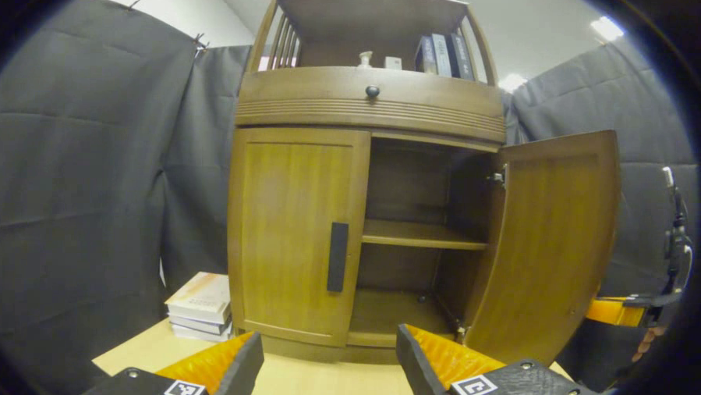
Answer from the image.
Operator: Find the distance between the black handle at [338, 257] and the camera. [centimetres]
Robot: About 46.1 centimeters.
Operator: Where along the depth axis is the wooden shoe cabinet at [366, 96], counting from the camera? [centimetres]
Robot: About 47.3 centimeters.
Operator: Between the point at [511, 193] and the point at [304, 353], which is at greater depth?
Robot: The point at [304, 353].
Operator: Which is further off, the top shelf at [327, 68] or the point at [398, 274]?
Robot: The point at [398, 274].
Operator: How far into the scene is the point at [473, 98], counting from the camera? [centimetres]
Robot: About 44.9 centimeters.
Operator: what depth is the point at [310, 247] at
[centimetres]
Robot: About 49.2 centimeters.
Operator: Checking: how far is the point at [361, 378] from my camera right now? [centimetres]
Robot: About 48.3 centimeters.
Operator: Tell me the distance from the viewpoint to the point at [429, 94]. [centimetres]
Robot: About 46.1 centimeters.
